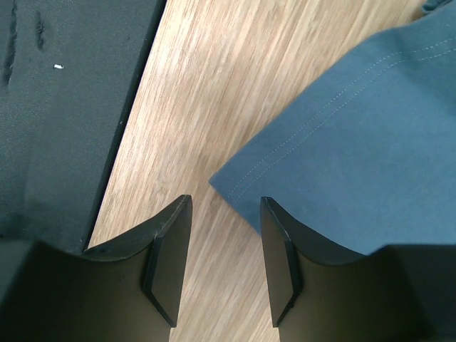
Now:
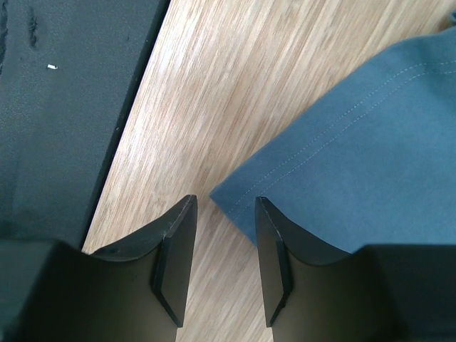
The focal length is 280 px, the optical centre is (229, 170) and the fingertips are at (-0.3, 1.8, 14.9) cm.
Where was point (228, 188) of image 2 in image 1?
[226, 174]
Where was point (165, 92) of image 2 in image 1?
[164, 87]
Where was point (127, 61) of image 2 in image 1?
[128, 59]
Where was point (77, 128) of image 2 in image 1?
[83, 123]
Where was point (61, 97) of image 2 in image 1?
[68, 94]
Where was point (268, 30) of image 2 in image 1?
[257, 27]
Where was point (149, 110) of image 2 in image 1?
[150, 104]
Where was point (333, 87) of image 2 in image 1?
[318, 77]
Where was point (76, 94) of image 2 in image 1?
[81, 91]
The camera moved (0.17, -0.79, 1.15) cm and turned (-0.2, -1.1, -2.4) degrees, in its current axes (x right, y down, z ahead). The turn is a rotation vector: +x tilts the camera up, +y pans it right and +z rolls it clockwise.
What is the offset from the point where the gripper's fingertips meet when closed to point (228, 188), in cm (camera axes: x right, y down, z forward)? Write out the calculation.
Match in image 1: (226, 174)
Lens distortion: small
Corrected for the turn = (226, 174) rotated by (0.2, 1.1, 2.4) degrees = (231, 173)
Parallax in y = 173 − 188 = -15 px
Pixels from centre = 173 − 170 = 3 px
Depth = (focal length × move down − pixels from centre × move ahead) ÷ parallax = (280 × (-0.79) − 3 × 1.15) ÷ (-15) = (-221.2 − 3.45) ÷ (-15) = -224.65 ÷ (-15) = 15.0 cm
Right of the camera = (x − centre x) × depth ÷ focal length = (228 − 229) × 15.0 ÷ 280 = -0.1 cm
Down from the camera = (y − centre y) × depth ÷ focal length = (188 − 170) × 15.0 ÷ 280 = 1.0 cm
From the fingertips = (right, down, depth) − fingertips = (-0.1, 1.0, 15.0) − (-0.3, 1.8, 14.9) = (0.2, -0.8, 0.1) cm
Is that point where the fingertips would close? maybe
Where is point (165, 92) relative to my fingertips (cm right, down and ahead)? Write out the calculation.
Match in image 1: (164, 87)
Lens distortion: small
Corrected for the turn = (164, 87) rotated by (0.2, 1.1, 2.4) degrees = (173, 84)
Parallax in x = 173 − 165 = 8 px, too small to triangulate
Estimated depth ≈ 14.0 cm
Right of the camera = (x − centre x) × depth ÷ focal length = (165 − 229) × 14.0 ÷ 280 = -3.2 cm
Down from the camera = (y − centre y) × depth ÷ focal length = (92 − 170) × 14.0 ÷ 280 = -3.9 cm
From the fingertips = (right, down, depth) − fingertips = (-3.2, -3.9, 14.0) − (-0.3, 1.8, 14.9) = (-2.9, -5.7, -0.9) cm
Is that point where the fingertips would close? no
